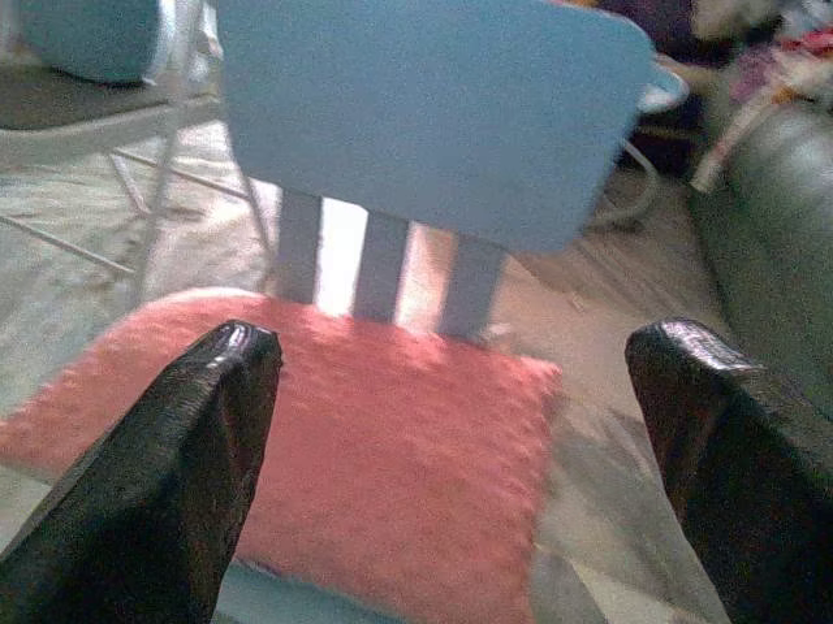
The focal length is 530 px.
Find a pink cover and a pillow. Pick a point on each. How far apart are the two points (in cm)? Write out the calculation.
Pink cover: at (397, 499), depth ≈ 37.3 cm
Pillow: at (94, 39), depth ≈ 80.1 cm
Difference in the image plane ≈ 72.2 cm
Depth difference = 80.1 - 37.3 = 42.8 cm
Straight-line distance = √(difference in the image plane² + depth difference²) = √(72.2² + 42.8²) = 83.9 cm
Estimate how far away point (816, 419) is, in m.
0.066
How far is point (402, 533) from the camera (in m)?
0.358
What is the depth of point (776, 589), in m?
0.066
